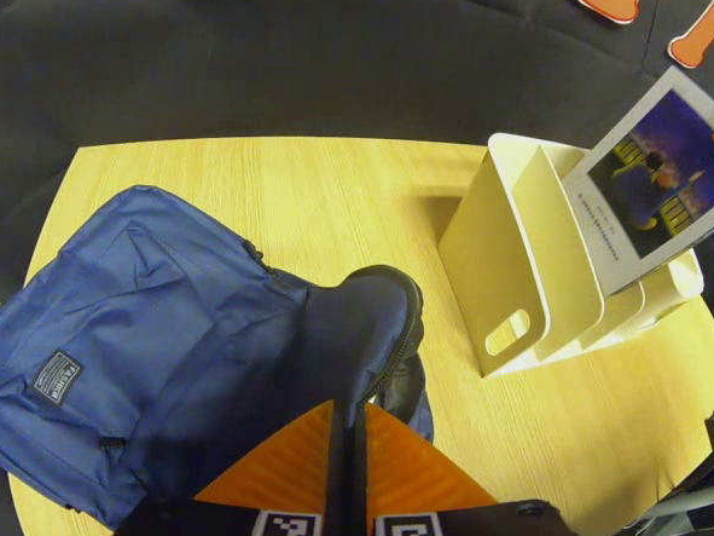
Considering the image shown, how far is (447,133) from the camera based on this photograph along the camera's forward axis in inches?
25.01

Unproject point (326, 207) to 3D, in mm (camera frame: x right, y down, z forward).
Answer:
(-43, -97, 539)

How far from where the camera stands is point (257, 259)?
36.7 centimetres

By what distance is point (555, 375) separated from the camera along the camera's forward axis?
17.92 inches

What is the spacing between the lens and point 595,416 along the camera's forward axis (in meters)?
0.43

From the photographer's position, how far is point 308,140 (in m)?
0.61

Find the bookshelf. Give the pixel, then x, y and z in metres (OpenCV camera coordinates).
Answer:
[523,281], at (0.166, 0.016, 0.360)

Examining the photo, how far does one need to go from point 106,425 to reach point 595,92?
89.1 cm

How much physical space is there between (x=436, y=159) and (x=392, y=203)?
16.3cm

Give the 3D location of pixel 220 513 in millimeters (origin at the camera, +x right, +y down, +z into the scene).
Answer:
(-30, 64, 67)

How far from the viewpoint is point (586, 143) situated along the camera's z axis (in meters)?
0.72

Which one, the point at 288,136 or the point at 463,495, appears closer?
the point at 463,495

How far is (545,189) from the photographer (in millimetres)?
420

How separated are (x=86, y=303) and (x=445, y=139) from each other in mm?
622

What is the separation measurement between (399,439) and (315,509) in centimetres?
4.5

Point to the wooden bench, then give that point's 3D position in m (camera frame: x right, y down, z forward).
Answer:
[318, 196], at (-0.056, -0.117, 0.548)

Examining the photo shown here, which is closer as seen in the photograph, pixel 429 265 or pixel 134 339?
pixel 134 339

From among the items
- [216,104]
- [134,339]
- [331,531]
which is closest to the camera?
[331,531]

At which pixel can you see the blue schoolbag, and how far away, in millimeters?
(137, 353), 275 millimeters

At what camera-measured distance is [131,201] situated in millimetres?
321
